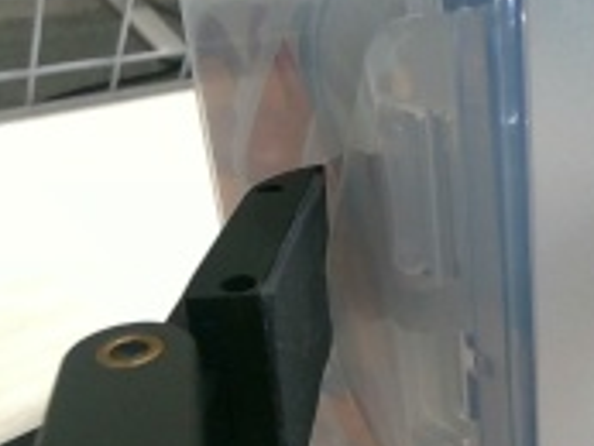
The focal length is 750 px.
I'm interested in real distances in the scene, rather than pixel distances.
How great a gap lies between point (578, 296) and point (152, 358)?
80 mm

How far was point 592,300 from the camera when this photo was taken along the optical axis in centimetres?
13.3

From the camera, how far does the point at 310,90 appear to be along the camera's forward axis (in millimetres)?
133

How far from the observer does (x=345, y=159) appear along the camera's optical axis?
0.128m

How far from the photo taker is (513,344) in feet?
0.346

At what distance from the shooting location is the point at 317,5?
125 mm

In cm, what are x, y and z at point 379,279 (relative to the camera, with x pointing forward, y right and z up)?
(13.0, 1.5, -1.0)

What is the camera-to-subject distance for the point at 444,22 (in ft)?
0.312

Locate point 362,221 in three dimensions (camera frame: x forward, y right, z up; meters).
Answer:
(0.127, 0.011, 0.000)

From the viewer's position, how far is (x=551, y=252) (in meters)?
0.114

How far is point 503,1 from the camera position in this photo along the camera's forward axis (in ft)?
0.294

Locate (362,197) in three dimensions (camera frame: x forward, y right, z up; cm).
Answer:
(12.5, 1.1, 0.4)

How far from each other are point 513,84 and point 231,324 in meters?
0.046

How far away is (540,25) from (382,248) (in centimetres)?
4.5

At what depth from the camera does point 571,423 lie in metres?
0.135
